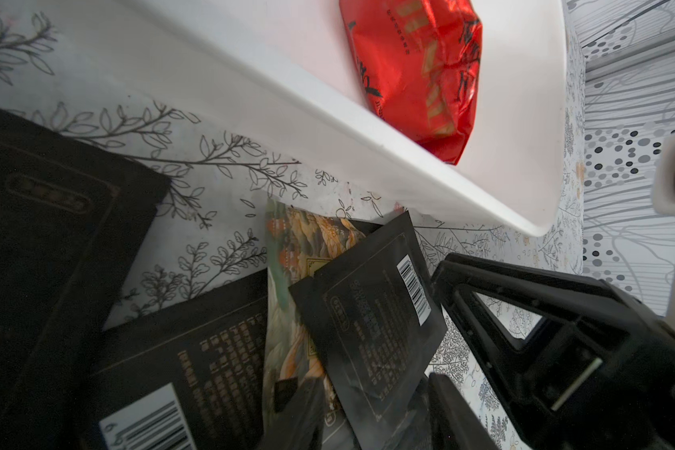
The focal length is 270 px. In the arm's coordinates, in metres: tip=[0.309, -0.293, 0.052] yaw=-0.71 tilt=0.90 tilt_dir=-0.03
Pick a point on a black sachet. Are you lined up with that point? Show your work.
Black sachet: at (374, 324)
Where the gripper would land, going straight down: (335, 367)
Offset right in the image ≈ 0.023 m
Offset up in the image ≈ 0.013 m
Image right, in the arm's axes = (cos(yaw), sin(yaw)) = (cos(-0.71), sin(-0.71)) = (0.758, -0.652)
Image up, in the arm's axes = (-sin(yaw), cos(yaw)) = (0.652, 0.758)
Move = offset right · image right + offset up · image up = 0.023 · (0.758, -0.652) + 0.013 · (0.652, 0.758) = (0.026, -0.005) m
Target = tip + move = (0.309, -0.293) + (0.026, -0.005) = (0.335, -0.298) m
Distance to move = √(0.026² + (-0.005)²) = 0.026 m
Lined up (within 0.02 m)? 0.026 ≥ 0.02, so no
